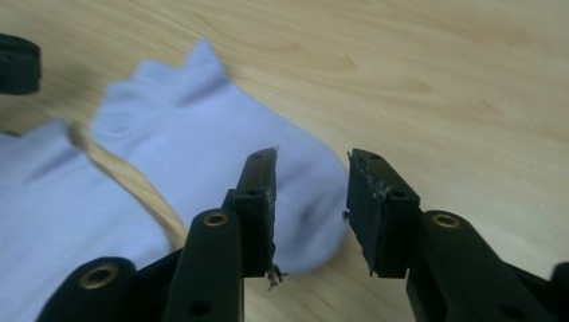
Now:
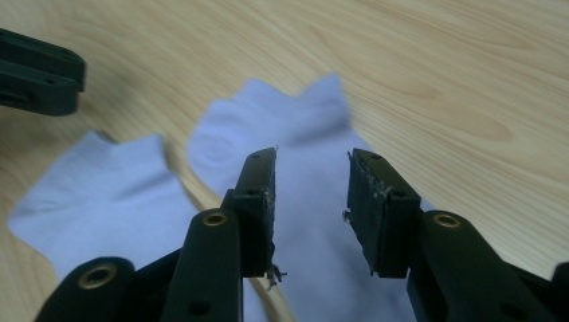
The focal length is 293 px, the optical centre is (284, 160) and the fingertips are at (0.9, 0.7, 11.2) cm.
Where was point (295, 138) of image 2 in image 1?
[183, 100]
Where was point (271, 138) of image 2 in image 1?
[165, 105]
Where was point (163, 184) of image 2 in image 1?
[71, 161]
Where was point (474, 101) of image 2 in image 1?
[326, 46]
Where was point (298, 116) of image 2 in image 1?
[186, 82]
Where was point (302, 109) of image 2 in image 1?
[188, 76]
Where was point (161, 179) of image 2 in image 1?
[69, 156]
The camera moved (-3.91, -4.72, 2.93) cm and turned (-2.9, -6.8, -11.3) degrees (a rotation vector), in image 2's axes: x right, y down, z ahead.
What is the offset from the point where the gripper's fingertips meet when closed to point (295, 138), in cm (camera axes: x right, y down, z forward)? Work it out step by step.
Same point in image 1: (183, 100)
Lens distortion: small
Corrected for the turn = (183, 100) rotated by (2.9, 6.8, 11.3) degrees = (234, 72)
Parallax in y = 72 - 138 = -66 px
Pixels from centre = 72 - 160 = -88 px
Depth = (focal length × move down - pixels from centre × move ahead) / parallax = (293 × (-4.72) - (-88) × 2.93) / (-66) = (-1382.96 - (-257.84)) / (-66) = -1125.12 / (-66) = 17.0 cm
Right of the camera = (x - centre x) × depth / focal length = (295 - 284) × 17.0 / 293 = 0.6 cm
Down from the camera = (y - centre y) × depth / focal length = (138 - 160) × 17.0 / 293 = -1.3 cm
From the fingertips = (right, down, depth) - fingertips = (0.6, -1.3, 17.0) - (0.9, 0.7, 11.2) = (-0.3, -2.0, 5.8) cm
Between the fingers? no
